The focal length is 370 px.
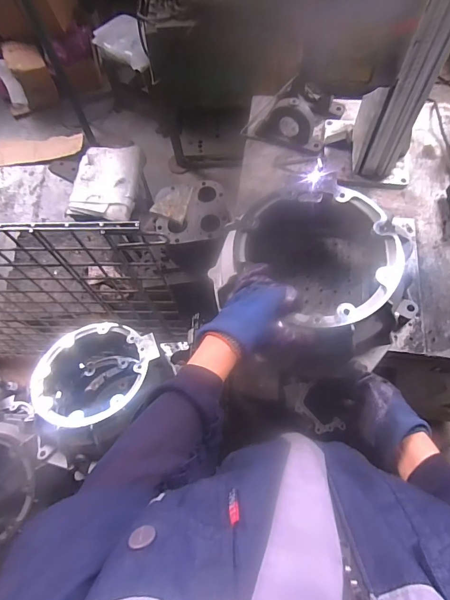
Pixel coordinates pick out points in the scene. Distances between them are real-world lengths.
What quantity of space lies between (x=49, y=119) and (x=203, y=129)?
2.561 feet

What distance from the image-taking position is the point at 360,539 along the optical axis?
0.688 feet

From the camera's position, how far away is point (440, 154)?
0.76 m

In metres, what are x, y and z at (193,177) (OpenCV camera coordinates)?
(-0.146, -0.576, 1.732)

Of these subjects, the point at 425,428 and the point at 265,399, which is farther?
the point at 265,399

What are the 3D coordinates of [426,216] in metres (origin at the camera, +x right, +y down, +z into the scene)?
(0.390, -0.161, 0.706)

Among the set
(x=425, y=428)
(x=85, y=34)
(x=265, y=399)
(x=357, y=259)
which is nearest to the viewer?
(x=425, y=428)

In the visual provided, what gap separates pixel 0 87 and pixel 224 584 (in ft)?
7.24

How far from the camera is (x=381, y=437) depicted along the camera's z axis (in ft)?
1.60

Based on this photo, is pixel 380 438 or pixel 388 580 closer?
pixel 388 580

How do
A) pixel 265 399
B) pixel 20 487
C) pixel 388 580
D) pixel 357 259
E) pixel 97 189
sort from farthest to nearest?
pixel 97 189
pixel 265 399
pixel 20 487
pixel 357 259
pixel 388 580

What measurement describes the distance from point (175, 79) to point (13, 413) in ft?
4.49

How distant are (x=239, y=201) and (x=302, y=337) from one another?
1.253ft

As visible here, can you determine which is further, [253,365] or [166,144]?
[166,144]

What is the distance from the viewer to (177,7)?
124.2cm

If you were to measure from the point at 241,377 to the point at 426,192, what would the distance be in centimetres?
73.9

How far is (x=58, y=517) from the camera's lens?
0.973 feet

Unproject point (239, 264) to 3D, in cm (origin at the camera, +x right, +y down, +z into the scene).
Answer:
(2.2, -5.3, 54.4)

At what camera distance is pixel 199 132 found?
170.5cm

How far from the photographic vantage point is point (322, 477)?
0.757 feet

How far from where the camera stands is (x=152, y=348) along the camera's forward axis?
31.65 inches

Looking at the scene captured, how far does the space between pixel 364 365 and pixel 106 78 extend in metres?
1.95

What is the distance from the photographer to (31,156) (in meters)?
1.76
